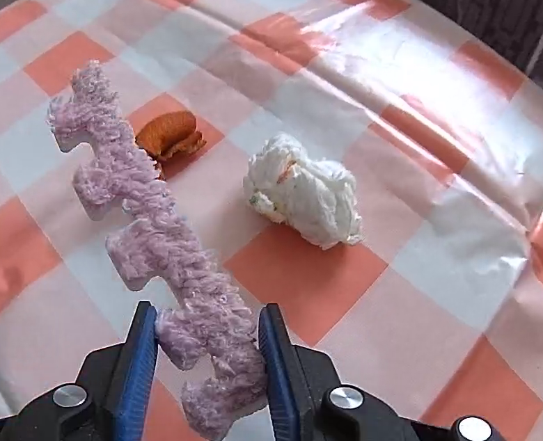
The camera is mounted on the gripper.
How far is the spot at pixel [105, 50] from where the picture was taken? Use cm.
27.9cm

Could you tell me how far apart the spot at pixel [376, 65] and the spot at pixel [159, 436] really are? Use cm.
24.7cm

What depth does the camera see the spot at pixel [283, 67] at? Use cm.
25.7cm

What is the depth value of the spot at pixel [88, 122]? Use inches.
5.4in

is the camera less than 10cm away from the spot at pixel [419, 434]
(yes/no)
yes

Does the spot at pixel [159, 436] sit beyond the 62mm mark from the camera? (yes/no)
yes

